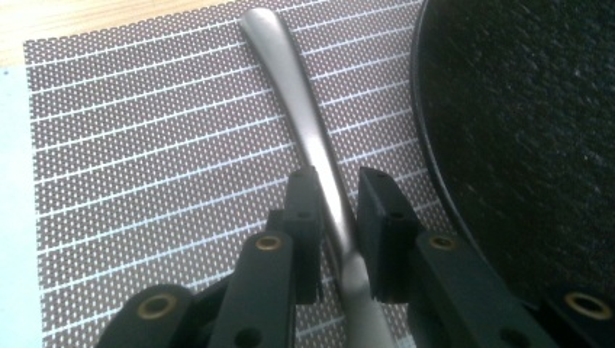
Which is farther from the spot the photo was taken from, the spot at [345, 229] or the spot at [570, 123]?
I'd go with the spot at [570, 123].
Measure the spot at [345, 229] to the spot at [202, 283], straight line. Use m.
My estimate is 0.05 metres.
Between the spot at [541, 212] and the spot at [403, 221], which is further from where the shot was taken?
The spot at [541, 212] is further.
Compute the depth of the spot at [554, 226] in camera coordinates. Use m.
0.10 metres, roughly.
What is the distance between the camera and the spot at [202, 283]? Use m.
About 0.10 metres.
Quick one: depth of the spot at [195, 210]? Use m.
Depth: 0.11 metres.
